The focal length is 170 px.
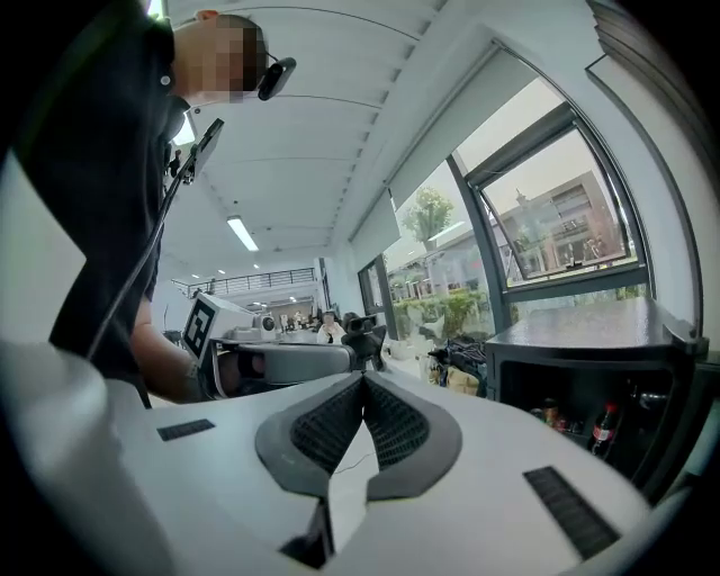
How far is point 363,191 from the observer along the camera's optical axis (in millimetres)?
2012

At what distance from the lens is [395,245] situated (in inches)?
82.62

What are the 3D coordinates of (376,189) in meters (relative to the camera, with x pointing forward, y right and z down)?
(1.988, 0.183, -1.252)

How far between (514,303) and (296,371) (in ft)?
4.24

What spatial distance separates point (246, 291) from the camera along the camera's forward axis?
12.532ft

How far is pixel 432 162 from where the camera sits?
1.17 metres

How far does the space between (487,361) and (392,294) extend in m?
2.11

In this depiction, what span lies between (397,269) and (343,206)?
1.38m

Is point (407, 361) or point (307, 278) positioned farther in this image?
point (307, 278)

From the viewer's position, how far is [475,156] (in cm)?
90.1

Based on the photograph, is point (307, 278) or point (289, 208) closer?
point (289, 208)

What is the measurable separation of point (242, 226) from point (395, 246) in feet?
6.86

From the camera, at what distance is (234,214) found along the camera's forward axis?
2.11 meters

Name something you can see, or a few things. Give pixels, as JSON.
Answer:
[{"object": "red-capped soda bottle", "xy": [606, 429]}]

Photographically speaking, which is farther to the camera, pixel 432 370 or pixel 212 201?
pixel 212 201

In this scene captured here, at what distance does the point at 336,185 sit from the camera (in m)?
2.16

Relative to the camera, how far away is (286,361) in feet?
0.43

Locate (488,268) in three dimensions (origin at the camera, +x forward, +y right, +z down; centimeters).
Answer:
(94.2, 81.6, -12.4)
